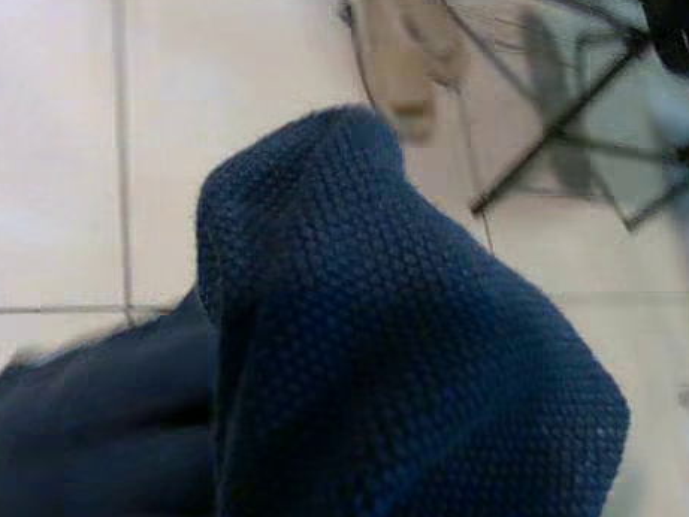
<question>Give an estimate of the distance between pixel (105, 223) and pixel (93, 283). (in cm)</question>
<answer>8.0 centimetres</answer>
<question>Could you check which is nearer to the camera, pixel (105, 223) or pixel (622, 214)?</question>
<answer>Pixel (105, 223)</answer>
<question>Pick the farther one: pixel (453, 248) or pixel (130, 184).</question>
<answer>Pixel (130, 184)</answer>
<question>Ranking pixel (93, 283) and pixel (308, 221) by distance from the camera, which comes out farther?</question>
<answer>Pixel (93, 283)</answer>
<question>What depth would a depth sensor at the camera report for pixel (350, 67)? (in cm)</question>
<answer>102.1 centimetres</answer>
